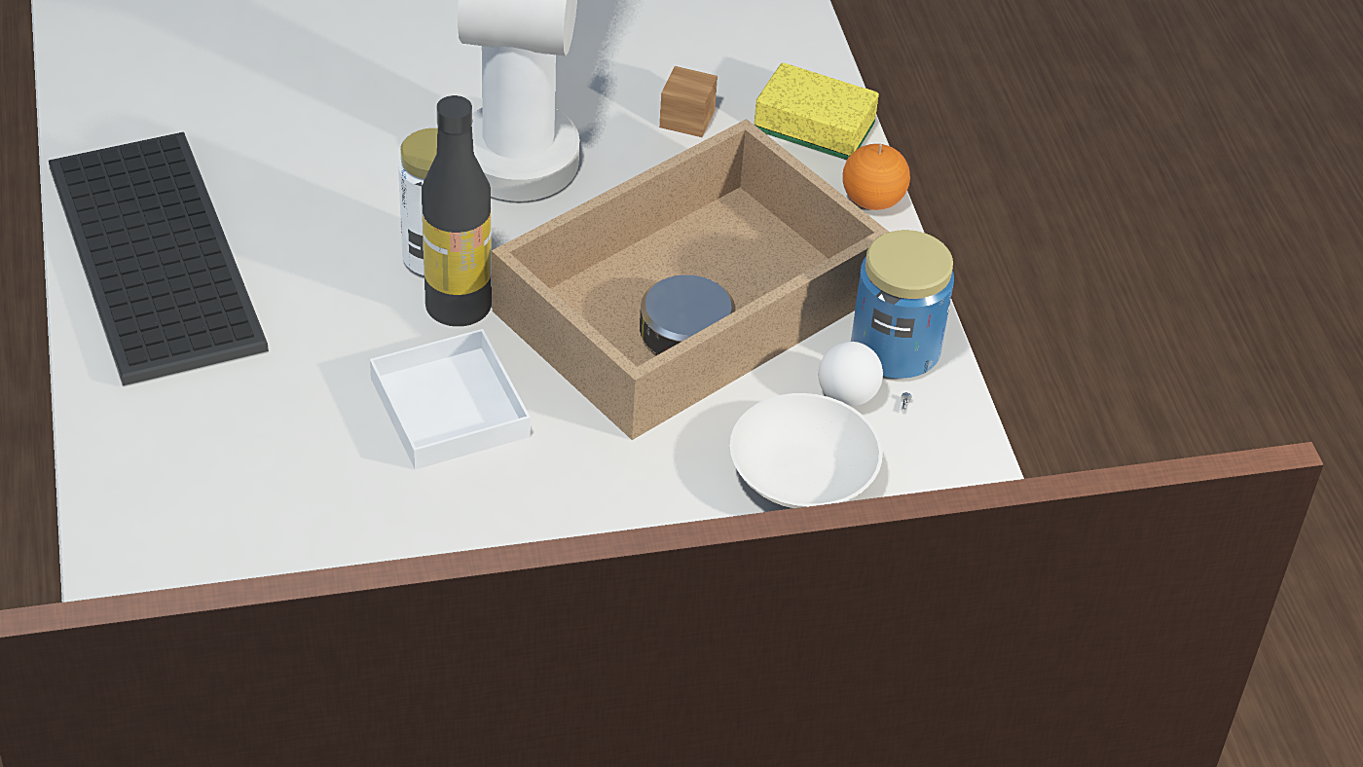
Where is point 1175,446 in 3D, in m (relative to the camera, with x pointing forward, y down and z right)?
(3.364, 0.085, 0.670)

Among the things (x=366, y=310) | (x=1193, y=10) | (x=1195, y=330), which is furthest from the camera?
(x=1193, y=10)

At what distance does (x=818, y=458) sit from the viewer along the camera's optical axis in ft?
7.006

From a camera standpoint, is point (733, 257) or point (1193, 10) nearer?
point (733, 257)

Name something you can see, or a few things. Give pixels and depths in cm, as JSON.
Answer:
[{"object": "sponge", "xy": [816, 111], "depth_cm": 240.3}, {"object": "can", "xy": [681, 310], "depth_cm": 220.5}]

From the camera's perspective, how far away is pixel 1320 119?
3.863m

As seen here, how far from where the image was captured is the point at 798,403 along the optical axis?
84.66 inches

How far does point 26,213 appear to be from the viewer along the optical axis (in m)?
3.568

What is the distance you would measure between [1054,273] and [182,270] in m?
1.675

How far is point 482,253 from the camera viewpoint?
2180 millimetres

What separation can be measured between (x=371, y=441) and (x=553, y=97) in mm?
397

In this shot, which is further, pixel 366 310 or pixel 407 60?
pixel 407 60

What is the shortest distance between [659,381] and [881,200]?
345mm

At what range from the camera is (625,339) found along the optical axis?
222.5 cm

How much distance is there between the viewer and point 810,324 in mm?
2231

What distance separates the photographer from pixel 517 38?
222.3cm

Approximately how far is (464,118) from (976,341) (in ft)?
5.039

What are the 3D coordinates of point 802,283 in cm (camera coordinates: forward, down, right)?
(218.3, -8.8, 10.7)
